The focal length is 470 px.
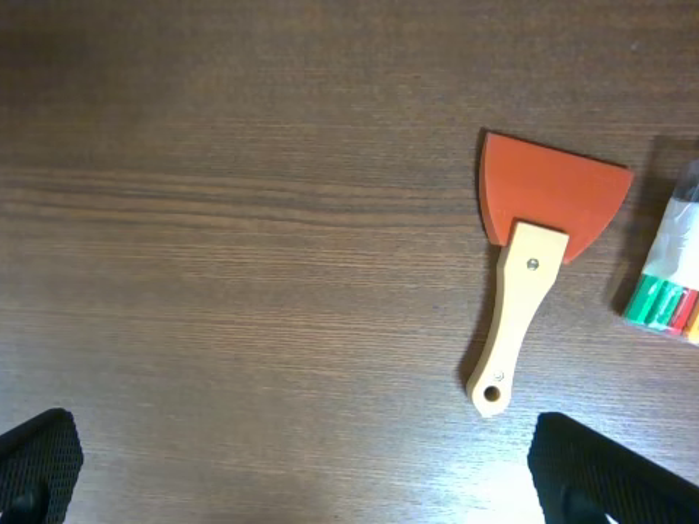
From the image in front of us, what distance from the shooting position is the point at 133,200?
326mm

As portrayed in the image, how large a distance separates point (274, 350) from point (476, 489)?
0.172m

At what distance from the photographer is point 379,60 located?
0.327 metres

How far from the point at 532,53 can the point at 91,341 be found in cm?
37.0

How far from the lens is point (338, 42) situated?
1.069 ft

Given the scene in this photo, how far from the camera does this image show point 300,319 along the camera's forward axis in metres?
0.332

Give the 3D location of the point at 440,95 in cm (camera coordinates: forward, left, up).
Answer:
(32.9, -6.1, 11.3)

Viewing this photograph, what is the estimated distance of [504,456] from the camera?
0.339 metres

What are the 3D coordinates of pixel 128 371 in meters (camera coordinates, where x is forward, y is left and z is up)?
(0.331, 0.162, -0.081)

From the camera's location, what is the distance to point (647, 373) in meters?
0.339

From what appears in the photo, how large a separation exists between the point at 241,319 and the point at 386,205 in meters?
0.130

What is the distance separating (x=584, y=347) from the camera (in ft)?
1.108

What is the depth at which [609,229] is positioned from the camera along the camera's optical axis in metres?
0.335

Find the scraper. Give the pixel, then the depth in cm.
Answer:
(523, 291), 32.0 cm

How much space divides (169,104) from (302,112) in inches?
3.75
